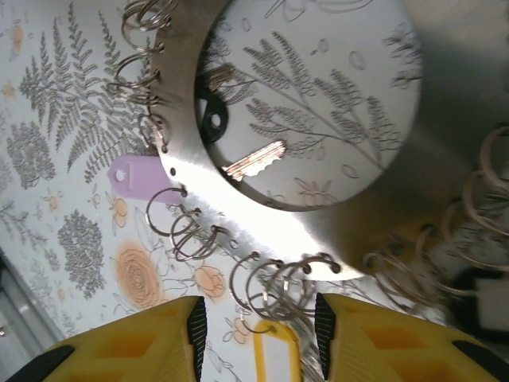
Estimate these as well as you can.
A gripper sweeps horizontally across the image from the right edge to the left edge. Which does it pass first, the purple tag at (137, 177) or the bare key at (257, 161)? the bare key
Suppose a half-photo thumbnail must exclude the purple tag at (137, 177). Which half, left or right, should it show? right
